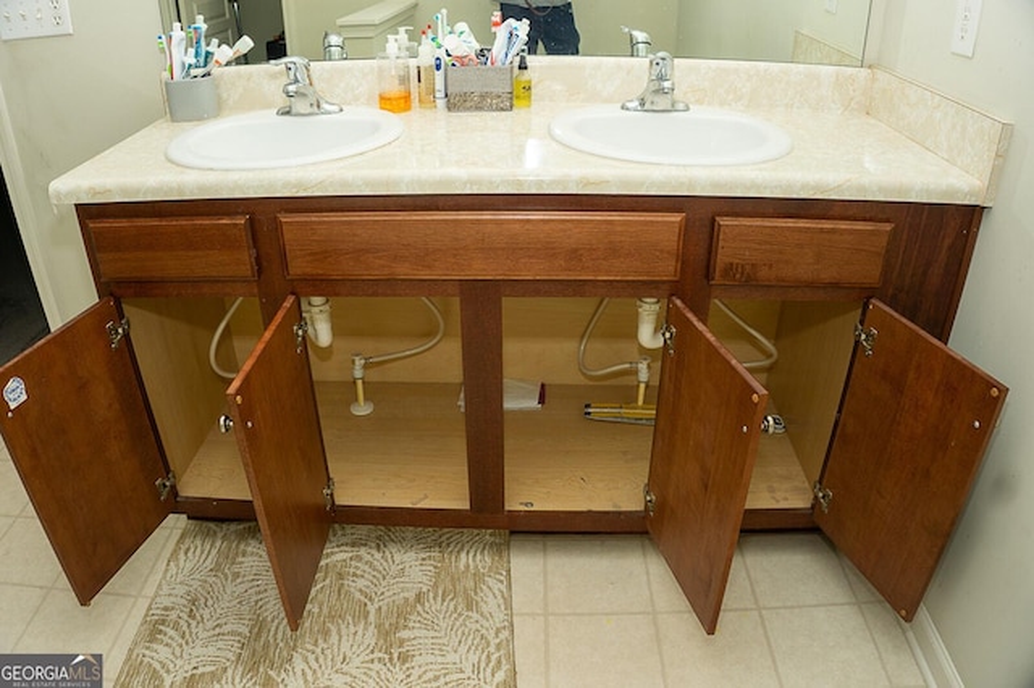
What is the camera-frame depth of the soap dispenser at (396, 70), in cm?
156.9
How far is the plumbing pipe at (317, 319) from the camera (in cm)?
152.2
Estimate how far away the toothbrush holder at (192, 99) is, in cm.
155.3
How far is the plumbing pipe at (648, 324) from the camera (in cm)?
148.5
